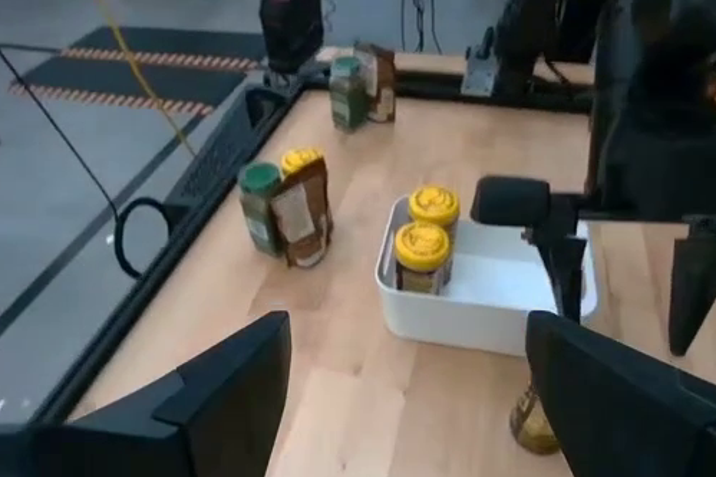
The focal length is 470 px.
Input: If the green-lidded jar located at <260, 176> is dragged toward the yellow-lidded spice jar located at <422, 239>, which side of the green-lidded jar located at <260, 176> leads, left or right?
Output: Right
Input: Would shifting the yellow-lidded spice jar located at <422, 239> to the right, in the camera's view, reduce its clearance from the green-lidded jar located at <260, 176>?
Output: No
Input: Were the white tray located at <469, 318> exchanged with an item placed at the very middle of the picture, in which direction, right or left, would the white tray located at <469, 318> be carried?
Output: Left
